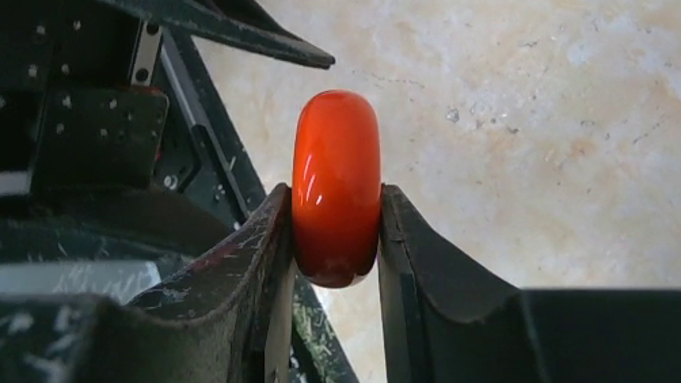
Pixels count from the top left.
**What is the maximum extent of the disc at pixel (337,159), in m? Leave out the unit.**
0.045

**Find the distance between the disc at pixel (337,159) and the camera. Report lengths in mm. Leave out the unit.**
114

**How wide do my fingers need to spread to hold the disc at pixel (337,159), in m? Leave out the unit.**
0.019

